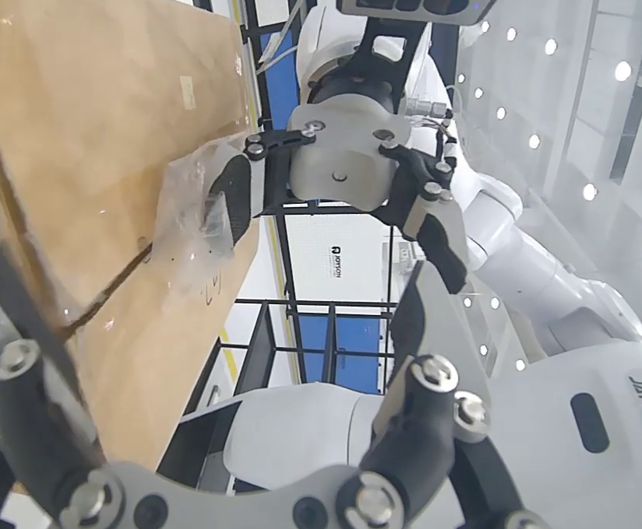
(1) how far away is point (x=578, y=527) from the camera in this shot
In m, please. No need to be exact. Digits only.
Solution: 0.39
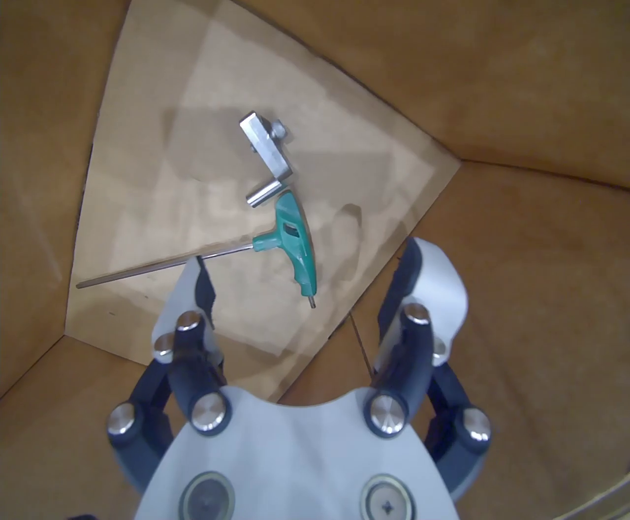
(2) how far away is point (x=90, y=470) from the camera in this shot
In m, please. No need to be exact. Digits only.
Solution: 0.15
